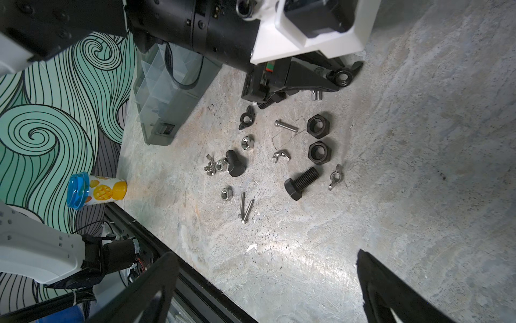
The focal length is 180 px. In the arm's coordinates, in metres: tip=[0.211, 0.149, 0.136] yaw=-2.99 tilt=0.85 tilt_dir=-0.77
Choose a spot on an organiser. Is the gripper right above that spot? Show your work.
Organiser: pixel (167, 112)
Spot straight below the gripper: (330, 227)
Offset right in the image ≈ -0.300 m
Offset up in the image ≈ 0.188 m
Image right, in the arm's axes = (cos(yaw), sin(yaw)) = (cos(-2.99), sin(-2.99)) = (-0.989, -0.151)
Image up, in the arm's axes = (-sin(yaw), cos(yaw)) = (0.151, -0.989)
Move = offset right × image right + offset up × image up = -0.300 × (-0.989, -0.151) + 0.188 × (0.151, -0.989) = (0.325, -0.141) m
Target = tip + move = (0.211, 0.149) + (0.325, -0.141) = (0.536, 0.008) m
Length of the move = √(0.325² + (-0.141)²) = 0.354 m
Lined up (within 0.02 m)? 0.354 ≥ 0.02, so no
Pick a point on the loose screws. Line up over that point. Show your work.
Loose screws: pixel (242, 209)
Spot straight below the gripper: (330, 227)
Offset right in the image ≈ -0.129 m
Offset up in the image ≈ 0.014 m
Image right, in the arm's axes = (cos(yaw), sin(yaw)) = (cos(-2.99), sin(-2.99)) = (-0.989, -0.151)
Image up, in the arm's axes = (-sin(yaw), cos(yaw)) = (0.151, -0.989)
Move = offset right × image right + offset up × image up = -0.129 × (-0.989, -0.151) + 0.014 × (0.151, -0.989) = (0.130, 0.006) m
Target = tip + move = (0.211, 0.149) + (0.130, 0.006) = (0.341, 0.155) m
Length of the move = √(0.130² + 0.006²) = 0.130 m
Already lined up (within 0.02 m)? 0.130 ≥ 0.02, so no
